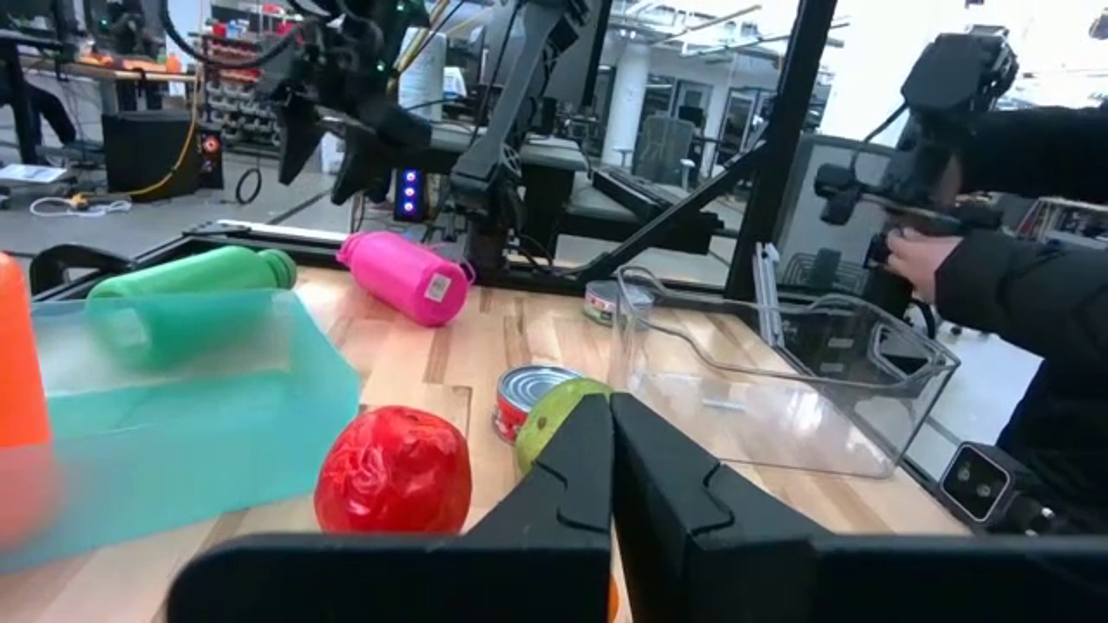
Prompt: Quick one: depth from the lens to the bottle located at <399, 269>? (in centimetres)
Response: That's 58.5 centimetres.

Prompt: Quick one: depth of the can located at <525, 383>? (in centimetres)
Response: That's 44.2 centimetres.

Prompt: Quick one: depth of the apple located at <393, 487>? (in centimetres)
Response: That's 26.9 centimetres.

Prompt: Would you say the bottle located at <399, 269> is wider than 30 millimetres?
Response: Yes.

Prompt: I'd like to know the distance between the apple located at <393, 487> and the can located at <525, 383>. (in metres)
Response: They're about 0.183 metres apart.

